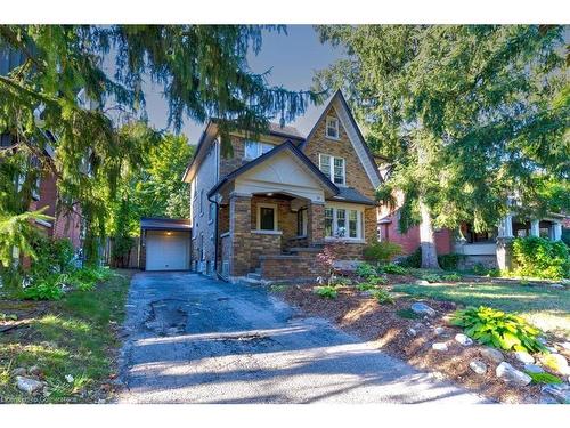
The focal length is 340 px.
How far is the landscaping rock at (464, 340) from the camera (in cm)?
370.2
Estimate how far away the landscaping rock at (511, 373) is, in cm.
298.8
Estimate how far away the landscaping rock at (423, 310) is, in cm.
489.5
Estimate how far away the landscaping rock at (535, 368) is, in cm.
313.9
